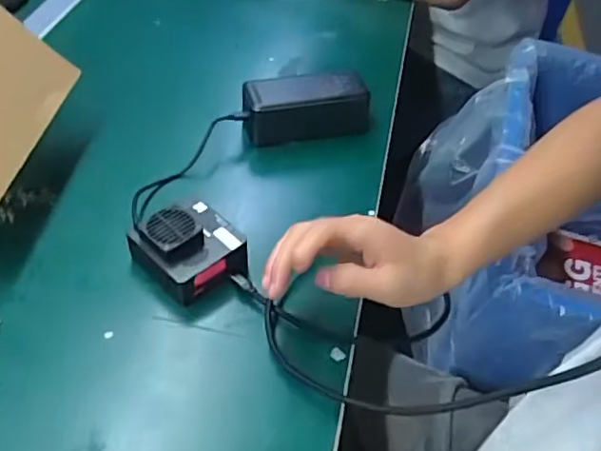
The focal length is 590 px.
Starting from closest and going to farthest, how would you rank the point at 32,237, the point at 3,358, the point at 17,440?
the point at 17,440
the point at 3,358
the point at 32,237

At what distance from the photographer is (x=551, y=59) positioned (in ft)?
2.442

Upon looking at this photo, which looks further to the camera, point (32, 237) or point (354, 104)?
point (354, 104)

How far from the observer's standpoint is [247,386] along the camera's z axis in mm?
448

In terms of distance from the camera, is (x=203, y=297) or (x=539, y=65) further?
(x=539, y=65)

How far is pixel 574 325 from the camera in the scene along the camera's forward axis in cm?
50.6

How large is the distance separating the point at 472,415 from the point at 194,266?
315 millimetres

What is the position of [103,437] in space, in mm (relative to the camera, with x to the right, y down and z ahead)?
(-136, 146, 410)

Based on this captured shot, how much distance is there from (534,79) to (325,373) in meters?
0.479

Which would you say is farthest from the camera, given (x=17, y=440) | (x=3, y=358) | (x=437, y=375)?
(x=437, y=375)

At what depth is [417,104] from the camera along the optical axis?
3.506 feet

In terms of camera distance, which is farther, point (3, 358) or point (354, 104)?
point (354, 104)

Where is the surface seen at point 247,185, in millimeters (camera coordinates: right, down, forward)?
(-55, -42, 616)

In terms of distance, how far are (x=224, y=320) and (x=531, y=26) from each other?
84.4 centimetres

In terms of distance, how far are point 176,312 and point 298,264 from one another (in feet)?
0.459

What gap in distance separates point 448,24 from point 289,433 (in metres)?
0.826

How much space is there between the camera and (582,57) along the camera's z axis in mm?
748

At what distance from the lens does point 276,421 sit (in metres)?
0.436

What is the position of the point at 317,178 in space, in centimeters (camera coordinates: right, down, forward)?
(1.8, -5.1, 63.9)

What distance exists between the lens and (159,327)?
0.476 meters

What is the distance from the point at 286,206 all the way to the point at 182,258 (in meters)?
0.184

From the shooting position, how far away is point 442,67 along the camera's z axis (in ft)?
3.490

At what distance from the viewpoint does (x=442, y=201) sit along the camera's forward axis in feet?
2.570
